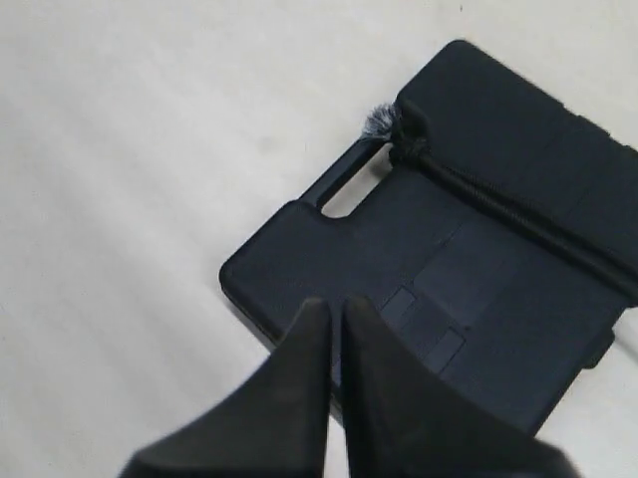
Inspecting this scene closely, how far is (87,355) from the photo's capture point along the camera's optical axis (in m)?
0.362

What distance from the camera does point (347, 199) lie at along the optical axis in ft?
1.342

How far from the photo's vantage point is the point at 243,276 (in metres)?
0.333

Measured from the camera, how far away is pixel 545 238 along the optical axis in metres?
0.328

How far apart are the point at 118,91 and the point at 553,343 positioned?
0.409 meters

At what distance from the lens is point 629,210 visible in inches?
13.06

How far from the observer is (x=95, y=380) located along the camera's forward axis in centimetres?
35.5

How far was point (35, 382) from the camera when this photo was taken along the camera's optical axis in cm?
35.5

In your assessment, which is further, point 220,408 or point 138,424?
point 138,424

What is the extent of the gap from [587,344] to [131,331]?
0.312 m

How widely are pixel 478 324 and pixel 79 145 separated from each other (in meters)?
0.358

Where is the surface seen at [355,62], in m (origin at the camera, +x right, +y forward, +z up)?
(0.035, 0.462, 0.148)

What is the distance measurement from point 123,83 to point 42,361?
25.0 centimetres

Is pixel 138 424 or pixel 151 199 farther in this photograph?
pixel 151 199

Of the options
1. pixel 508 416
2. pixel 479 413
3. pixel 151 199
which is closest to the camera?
pixel 479 413

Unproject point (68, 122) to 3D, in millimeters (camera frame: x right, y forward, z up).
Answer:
(-223, 443, 86)

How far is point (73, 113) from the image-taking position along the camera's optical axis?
446 millimetres

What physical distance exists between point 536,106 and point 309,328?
330mm

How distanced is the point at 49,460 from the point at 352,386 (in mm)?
335

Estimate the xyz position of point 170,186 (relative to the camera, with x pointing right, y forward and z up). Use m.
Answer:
(-0.124, 0.416, 0.028)

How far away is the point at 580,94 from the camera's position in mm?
442

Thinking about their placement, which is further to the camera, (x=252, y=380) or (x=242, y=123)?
(x=242, y=123)

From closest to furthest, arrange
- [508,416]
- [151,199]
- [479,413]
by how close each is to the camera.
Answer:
[479,413] < [508,416] < [151,199]
